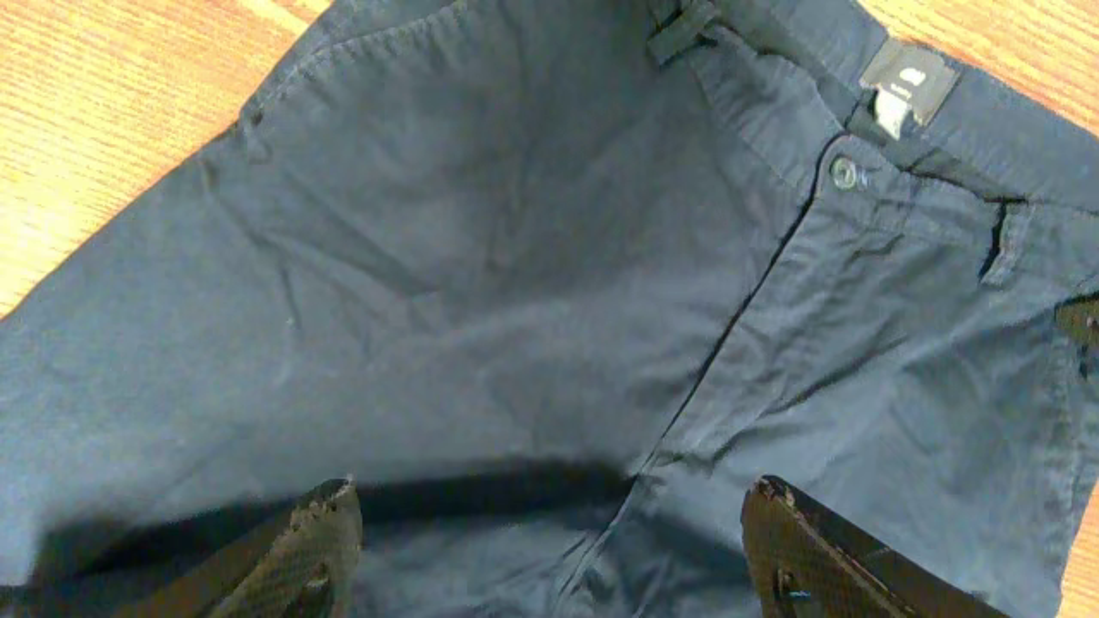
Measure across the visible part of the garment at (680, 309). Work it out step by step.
Physical size ≈ 52.5 cm
Endpoints: (18, 309), (1053, 309)
Size in the image = 1053 - 18 = 1035 px
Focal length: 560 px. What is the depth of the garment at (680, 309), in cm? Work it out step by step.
Distance = focal length × physical size / size in the image = 560 × 52.5 / 1035 = 28.4 cm
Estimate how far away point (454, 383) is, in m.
0.273
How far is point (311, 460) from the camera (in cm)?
26.8
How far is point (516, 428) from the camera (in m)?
0.280
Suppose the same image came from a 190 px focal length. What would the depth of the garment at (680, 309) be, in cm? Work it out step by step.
Distance = focal length × physical size / size in the image = 190 × 52.5 / 1035 = 9.6 cm
